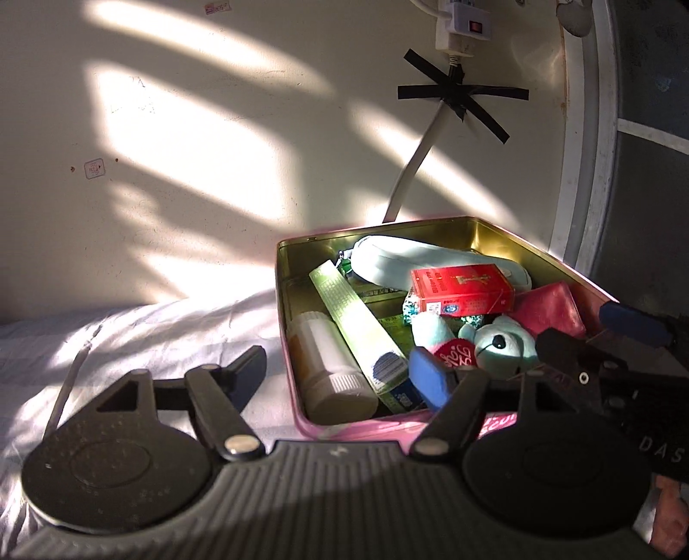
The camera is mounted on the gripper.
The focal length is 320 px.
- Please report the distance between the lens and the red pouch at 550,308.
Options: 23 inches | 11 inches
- 11 inches
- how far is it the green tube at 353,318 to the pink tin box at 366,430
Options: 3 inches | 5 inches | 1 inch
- 5 inches
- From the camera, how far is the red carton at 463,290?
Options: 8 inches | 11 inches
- 11 inches
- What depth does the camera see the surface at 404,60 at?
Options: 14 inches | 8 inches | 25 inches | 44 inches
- 14 inches
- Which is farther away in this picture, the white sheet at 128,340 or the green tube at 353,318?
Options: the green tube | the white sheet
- the white sheet
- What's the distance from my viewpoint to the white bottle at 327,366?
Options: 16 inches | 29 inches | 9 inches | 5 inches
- 9 inches
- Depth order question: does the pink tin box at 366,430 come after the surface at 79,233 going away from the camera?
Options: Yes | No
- No
